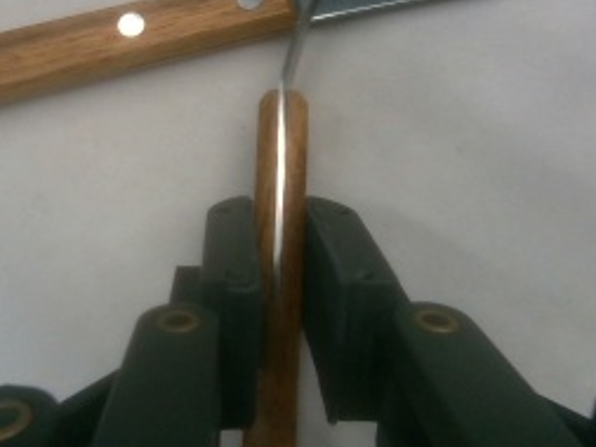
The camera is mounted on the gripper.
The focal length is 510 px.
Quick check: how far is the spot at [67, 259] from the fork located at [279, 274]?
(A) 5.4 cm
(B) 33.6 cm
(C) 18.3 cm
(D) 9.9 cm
(A)

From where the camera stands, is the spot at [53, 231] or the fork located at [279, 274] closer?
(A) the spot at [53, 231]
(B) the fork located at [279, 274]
(B)

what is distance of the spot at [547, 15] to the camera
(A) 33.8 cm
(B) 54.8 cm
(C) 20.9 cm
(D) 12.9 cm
(D)

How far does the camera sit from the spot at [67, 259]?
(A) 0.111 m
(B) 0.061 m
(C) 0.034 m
(A)

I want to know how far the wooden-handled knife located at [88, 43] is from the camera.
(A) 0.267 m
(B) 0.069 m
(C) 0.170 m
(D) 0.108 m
(D)

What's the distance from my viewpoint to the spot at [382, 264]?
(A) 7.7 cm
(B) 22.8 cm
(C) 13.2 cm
(A)

